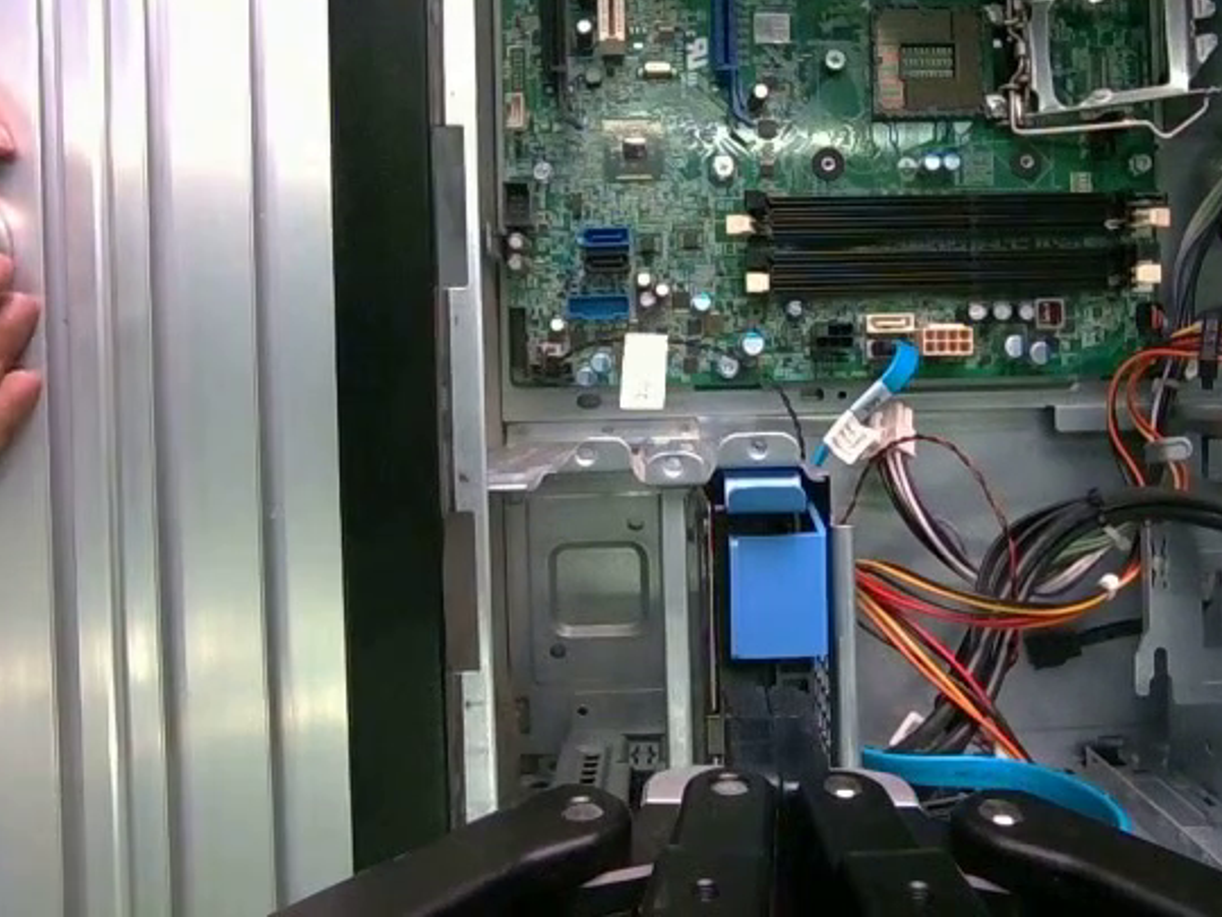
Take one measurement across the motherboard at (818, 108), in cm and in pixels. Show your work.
Real span ~ 22.1 cm
Edges: (501, 108), (1107, 108)
Apparent span = 1107 - 501 = 606 px
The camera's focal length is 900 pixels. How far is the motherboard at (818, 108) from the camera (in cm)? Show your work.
Distance = focal length * real span / apparent span = 900 * 22.1 / 606 = 32.8 cm
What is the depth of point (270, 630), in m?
0.343
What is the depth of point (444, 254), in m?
0.176
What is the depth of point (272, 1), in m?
0.342
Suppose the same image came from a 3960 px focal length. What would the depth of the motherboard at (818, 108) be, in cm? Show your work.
Distance = focal length * real span / apparent span = 3960 * 22.1 / 606 = 144.4 cm
